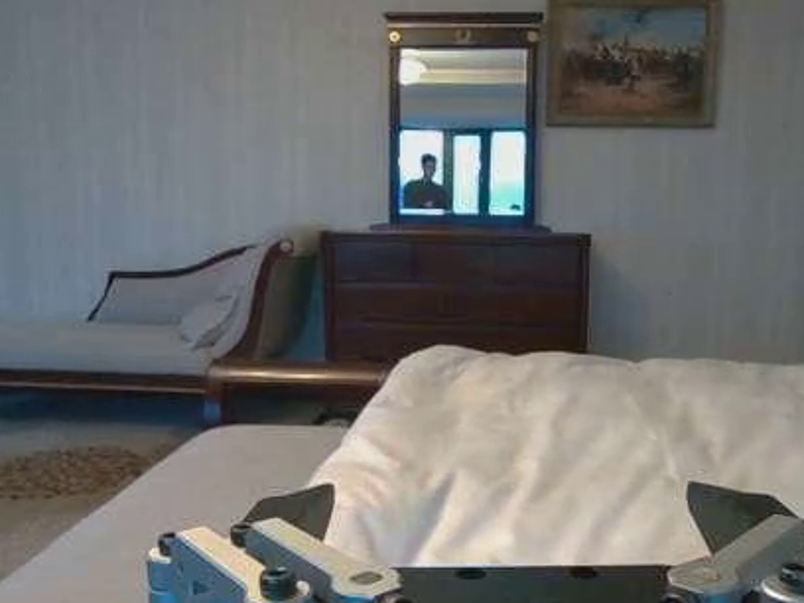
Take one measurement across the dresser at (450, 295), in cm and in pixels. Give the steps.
True span ≈ 112.6 cm
Edges: (326, 295), (588, 295)
Span in pixels = 588 - 326 = 262 px
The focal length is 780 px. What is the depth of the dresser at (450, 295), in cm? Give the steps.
Distance from the camera = focal length * true span / span in pixels = 780 * 112.6 / 262 = 335.2 cm
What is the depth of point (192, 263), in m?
3.860
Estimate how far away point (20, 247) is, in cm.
388.6
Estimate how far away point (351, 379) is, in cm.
190.2
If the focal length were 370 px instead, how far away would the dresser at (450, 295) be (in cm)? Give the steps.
Distance from the camera = focal length * true span / span in pixels = 370 * 112.6 / 262 = 159.0 cm
